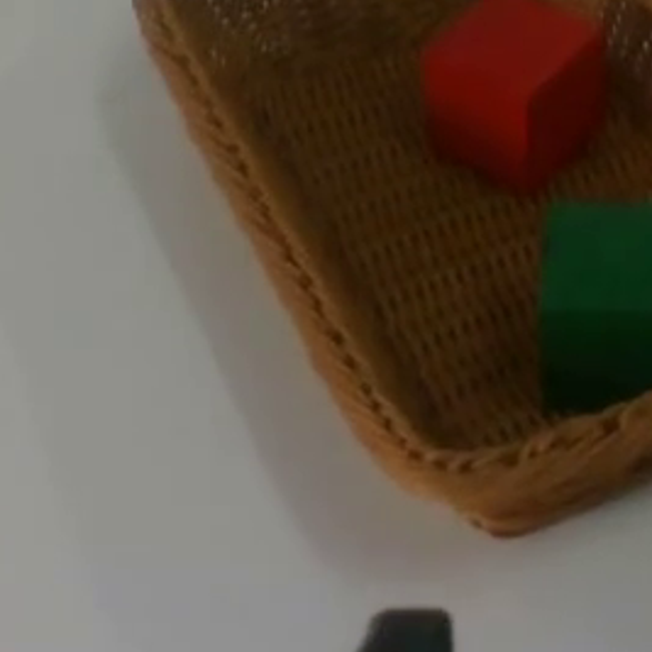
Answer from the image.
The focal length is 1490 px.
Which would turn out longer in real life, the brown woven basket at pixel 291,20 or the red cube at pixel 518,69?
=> the brown woven basket
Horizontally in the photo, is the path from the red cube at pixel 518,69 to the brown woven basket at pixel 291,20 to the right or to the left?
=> left
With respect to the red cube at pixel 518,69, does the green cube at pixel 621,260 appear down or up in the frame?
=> down
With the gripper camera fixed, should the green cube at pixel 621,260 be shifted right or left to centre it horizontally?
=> left
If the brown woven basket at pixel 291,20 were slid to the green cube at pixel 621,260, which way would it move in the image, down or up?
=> down
